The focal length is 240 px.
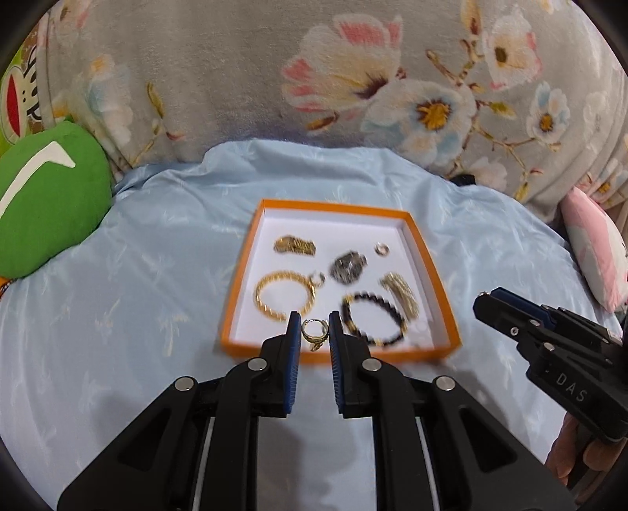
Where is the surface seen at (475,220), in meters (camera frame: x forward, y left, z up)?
(0.351, -0.281, 0.061)

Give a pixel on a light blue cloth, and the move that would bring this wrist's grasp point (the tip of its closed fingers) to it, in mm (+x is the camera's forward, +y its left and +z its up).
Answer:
[137, 315], offset (65, 181, -27)

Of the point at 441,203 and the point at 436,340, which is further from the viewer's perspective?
the point at 441,203

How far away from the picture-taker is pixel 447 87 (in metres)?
0.283

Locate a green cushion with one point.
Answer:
(43, 204)

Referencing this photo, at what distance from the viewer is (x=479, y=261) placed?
1.016ft

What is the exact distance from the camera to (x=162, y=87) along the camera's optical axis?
0.259m

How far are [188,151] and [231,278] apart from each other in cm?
27.7

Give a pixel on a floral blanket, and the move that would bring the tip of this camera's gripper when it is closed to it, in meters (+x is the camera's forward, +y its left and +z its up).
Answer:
[353,79], offset (0.163, -0.061, 0.303)

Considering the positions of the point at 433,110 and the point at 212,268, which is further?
the point at 433,110

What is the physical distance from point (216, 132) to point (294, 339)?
1.271ft

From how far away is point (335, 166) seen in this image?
357mm

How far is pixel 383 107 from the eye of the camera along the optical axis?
0.335 m

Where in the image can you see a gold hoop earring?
(314,335)

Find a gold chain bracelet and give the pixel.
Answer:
(283,295)

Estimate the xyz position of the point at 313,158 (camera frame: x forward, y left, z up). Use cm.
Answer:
(34.9, 0.1, 14.8)

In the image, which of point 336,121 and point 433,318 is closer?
point 433,318

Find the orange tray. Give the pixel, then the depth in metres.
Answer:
[369,355], 0.085 metres

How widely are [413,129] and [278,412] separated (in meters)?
0.442

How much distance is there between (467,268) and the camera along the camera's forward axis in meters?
0.285

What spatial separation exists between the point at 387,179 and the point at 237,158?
0.241 m

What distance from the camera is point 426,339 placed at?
21.3cm

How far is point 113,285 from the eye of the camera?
212 millimetres
